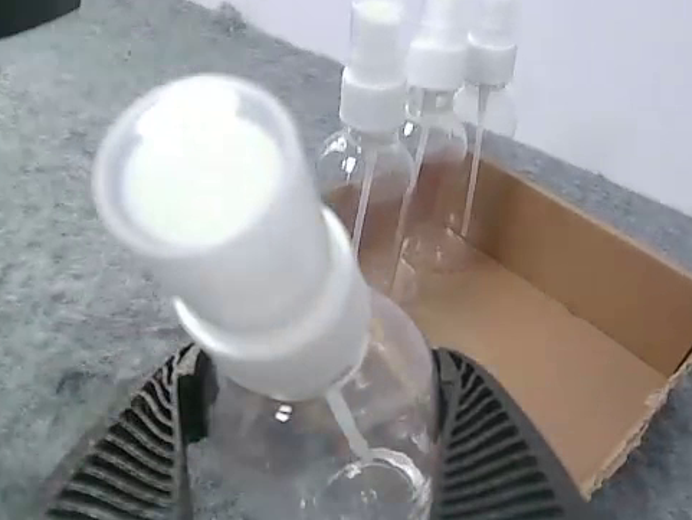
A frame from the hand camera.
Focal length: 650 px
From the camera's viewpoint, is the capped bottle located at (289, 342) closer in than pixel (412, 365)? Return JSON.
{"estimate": true}
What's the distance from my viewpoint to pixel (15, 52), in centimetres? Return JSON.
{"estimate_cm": 45.8}
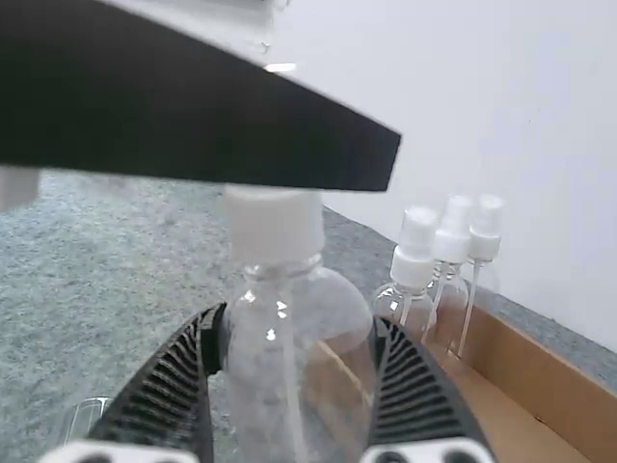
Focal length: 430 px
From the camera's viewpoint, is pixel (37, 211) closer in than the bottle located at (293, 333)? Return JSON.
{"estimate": false}
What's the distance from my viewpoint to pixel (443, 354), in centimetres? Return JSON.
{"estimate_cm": 35.6}
